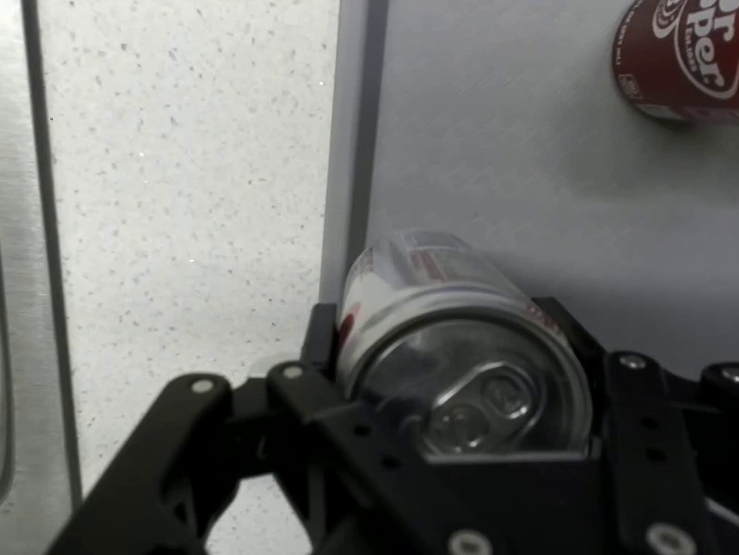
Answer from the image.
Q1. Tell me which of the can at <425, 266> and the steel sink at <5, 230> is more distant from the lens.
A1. The steel sink is further.

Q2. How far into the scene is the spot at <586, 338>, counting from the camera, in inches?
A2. Roughly 5.7 inches from the viewpoint.

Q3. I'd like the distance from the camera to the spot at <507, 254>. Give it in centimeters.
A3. I'd say 27.9 centimeters.

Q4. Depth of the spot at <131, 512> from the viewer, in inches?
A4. Somewhere near 3.2 inches.

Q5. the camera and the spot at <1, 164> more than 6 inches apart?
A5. Yes

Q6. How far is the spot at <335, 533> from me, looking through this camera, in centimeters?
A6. About 8.4 centimeters.

